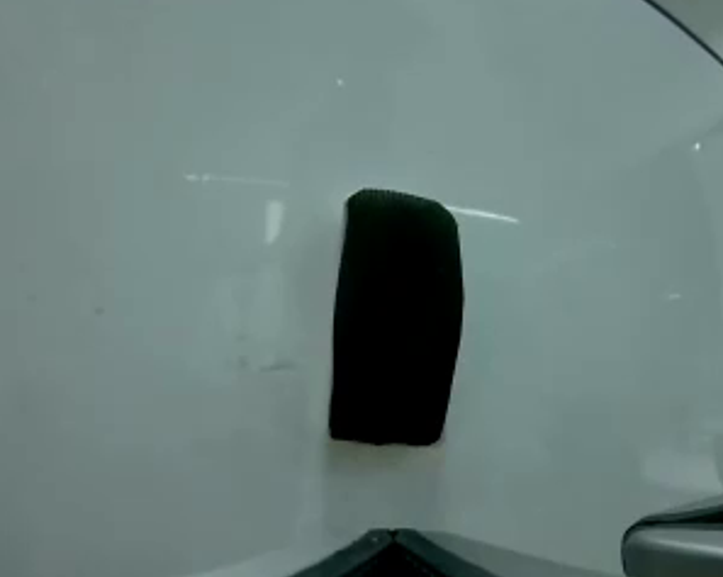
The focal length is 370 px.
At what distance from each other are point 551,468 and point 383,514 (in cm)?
10.9

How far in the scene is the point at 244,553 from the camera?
0.501 feet

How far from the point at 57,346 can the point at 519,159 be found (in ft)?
0.958

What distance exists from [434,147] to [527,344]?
0.428ft

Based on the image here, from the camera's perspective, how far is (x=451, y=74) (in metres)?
0.234

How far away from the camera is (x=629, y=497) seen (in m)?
0.194

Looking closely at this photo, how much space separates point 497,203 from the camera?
219mm

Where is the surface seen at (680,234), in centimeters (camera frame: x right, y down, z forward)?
(27.9, -5.9, 26.3)

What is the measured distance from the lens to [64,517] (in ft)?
0.455

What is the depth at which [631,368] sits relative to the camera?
0.214 meters

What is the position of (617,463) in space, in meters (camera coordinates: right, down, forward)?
(0.176, 0.115, 0.198)

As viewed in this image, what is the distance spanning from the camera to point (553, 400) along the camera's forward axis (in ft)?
0.650

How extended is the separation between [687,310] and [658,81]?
27.4cm

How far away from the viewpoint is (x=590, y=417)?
20.1cm

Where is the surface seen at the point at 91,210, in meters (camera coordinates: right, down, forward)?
(-0.143, -0.046, 0.176)

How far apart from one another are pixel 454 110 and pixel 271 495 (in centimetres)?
25.0

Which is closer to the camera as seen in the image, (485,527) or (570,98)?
(485,527)

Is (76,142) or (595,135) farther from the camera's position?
(595,135)

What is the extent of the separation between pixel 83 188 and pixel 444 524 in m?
0.270

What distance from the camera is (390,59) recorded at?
0.225 meters
